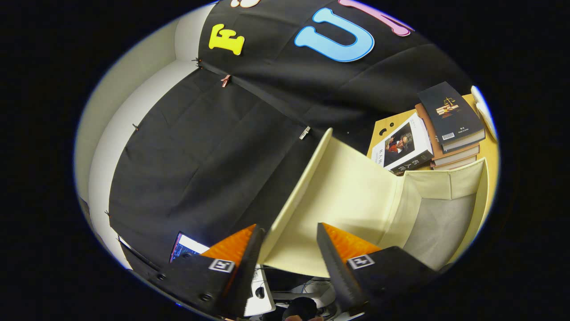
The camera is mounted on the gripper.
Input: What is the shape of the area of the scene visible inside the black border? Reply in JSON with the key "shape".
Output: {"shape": "oval"}
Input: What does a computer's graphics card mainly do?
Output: A graphics card mainly processes and produces the images shown on the screen.
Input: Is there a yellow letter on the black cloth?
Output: Yes, there is a yellow letter on the black cloth.
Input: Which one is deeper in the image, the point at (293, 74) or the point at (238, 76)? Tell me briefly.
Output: The point at (238, 76) is deeper.
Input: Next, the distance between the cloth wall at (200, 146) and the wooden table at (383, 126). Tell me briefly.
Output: About 104.5cm apart.
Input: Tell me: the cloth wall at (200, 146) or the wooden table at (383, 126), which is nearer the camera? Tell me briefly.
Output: The wooden table.
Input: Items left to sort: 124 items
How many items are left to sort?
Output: There are 124 items left to sort.
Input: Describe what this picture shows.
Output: A fisheye view shows black and orange gripper fingers in front of an open cream-coloured box, with books on a yellowish surface and colourful letters on a black cloth behind.
